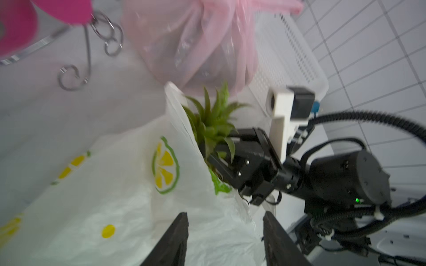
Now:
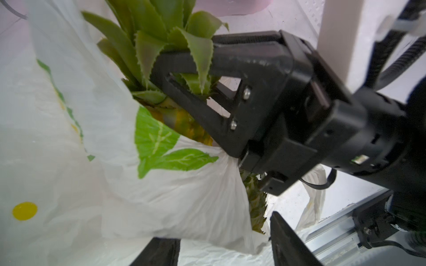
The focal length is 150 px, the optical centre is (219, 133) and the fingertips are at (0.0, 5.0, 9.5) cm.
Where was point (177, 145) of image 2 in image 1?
[220, 182]
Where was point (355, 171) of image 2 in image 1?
[287, 191]
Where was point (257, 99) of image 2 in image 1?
[251, 164]
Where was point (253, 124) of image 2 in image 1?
[248, 174]
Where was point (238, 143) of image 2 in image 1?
[240, 182]
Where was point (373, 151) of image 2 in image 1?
[292, 182]
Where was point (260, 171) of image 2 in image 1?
[252, 194]
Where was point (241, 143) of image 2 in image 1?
[242, 182]
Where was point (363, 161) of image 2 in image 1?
[289, 187]
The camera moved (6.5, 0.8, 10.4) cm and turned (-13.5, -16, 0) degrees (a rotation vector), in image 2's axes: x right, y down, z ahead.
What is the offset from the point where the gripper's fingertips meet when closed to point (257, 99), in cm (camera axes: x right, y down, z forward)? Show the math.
Match in image 1: (251, 164)
Lens distortion: small, but non-square pixels can throw off triangulation
Depth ≈ 7.5 cm
Right of the camera = (x - centre x) × depth / focal length = (257 - 219) × 7.5 / 150 = 1.9 cm
Down from the camera = (y - centre y) × depth / focal length = (99 - 133) × 7.5 / 150 = -1.7 cm
Offset = (right, down, depth) - fingertips = (1.9, -1.7, 7.5) - (0.0, 5.0, 9.5) = (1.9, -6.7, -2.0) cm
Between the fingers? no
